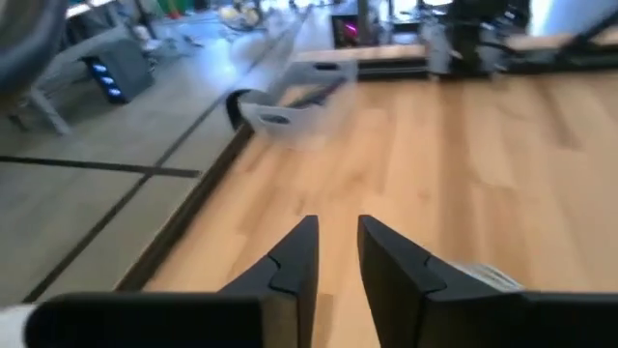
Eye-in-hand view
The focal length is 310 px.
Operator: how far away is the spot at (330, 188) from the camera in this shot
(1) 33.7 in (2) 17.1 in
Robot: 2
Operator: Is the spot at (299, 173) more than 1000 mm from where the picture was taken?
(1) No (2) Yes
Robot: 1
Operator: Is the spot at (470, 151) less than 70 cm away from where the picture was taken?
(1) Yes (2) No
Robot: 1
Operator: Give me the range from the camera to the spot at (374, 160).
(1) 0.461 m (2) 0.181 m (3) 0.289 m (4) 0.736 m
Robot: 1
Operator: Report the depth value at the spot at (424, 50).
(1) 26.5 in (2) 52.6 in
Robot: 1
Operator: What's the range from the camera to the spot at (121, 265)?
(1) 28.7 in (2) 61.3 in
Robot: 2
